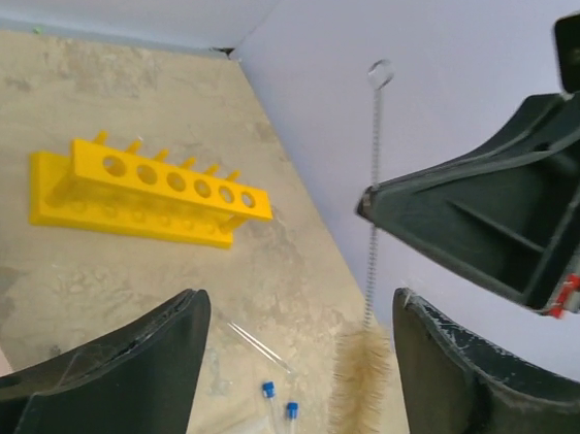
> Of left or right, which half of the picture contains the yellow tube rack seen at x=107, y=191?
left
> The yellow tube rack seen at x=107, y=191 should sit in the middle of the final image. Adding canvas is not allowed, only trimming: which side, right or left?
right
